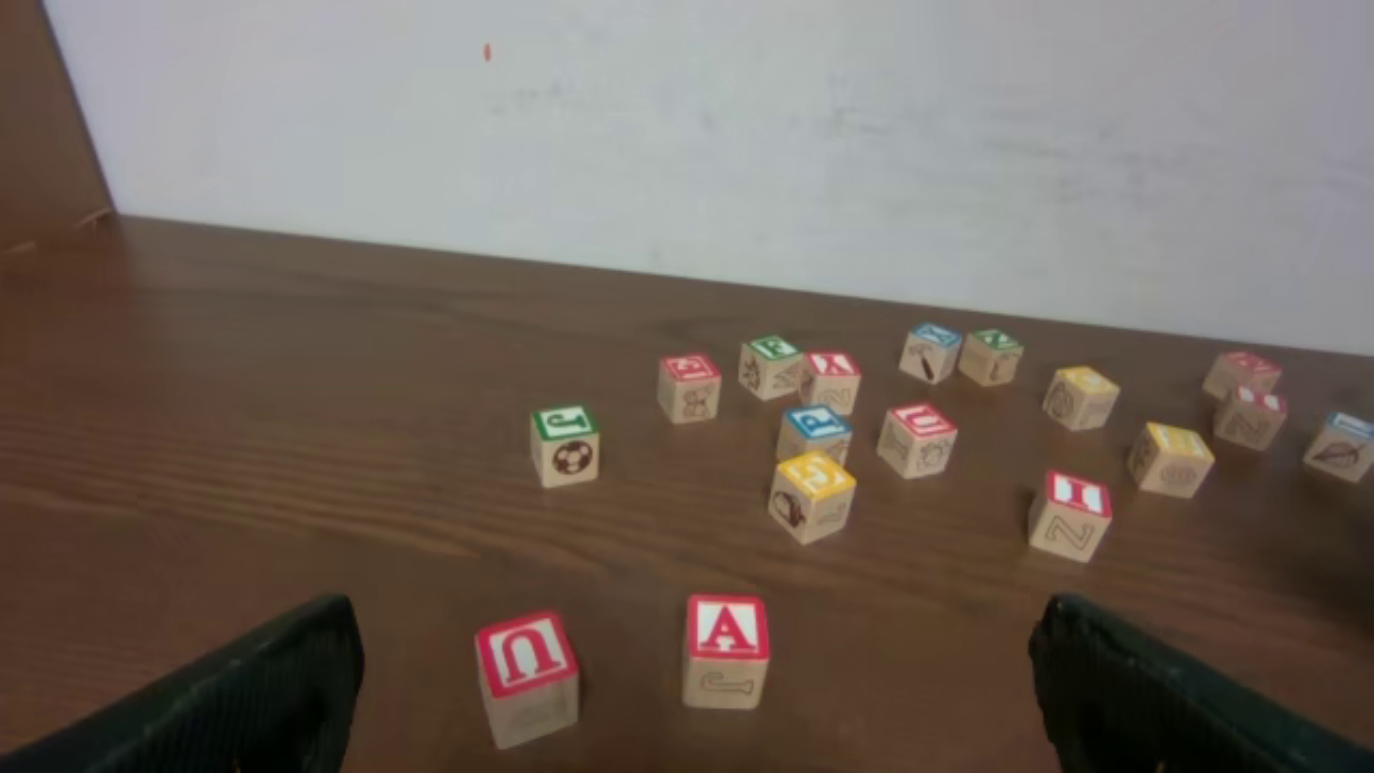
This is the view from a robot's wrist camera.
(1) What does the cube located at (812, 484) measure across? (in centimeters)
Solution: Roughly 4.6 cm.
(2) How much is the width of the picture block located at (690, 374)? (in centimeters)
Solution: Around 3.8 cm, I'd say.
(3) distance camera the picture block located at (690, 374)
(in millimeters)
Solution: The picture block located at (690, 374) sits about 419 mm away.
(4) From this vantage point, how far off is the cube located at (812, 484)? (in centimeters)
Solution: 34.3 cm or so.
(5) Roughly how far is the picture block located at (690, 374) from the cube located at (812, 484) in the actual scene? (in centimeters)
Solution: Around 11.2 cm.
